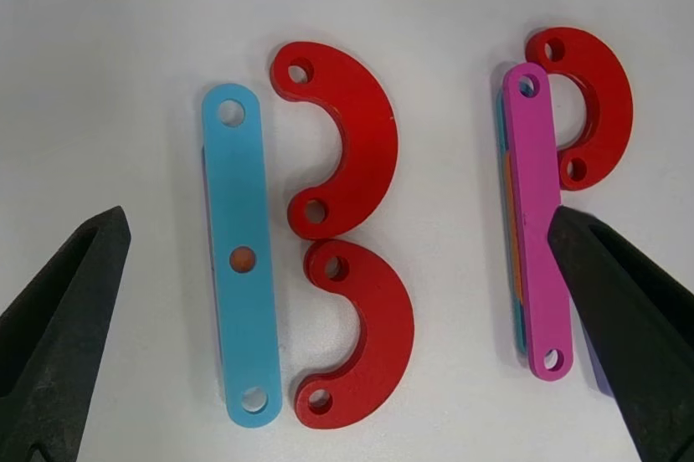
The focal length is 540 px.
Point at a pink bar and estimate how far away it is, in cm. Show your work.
Location: (527, 110)
Edge pixels: (524, 64), (554, 380)
Size in the image = √((554 - 524)² + (380 - 64)²) = 317 px
True size ≈ 13.0 cm
Distance from the camera = focal length × true size / size in the image = 540 × 13.0 / 317 = 22.1 cm
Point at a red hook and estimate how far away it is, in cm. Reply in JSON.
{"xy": [337, 86], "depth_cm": 19.9}
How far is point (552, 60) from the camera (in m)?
0.23
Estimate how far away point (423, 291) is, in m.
0.22
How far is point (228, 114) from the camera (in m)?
0.19
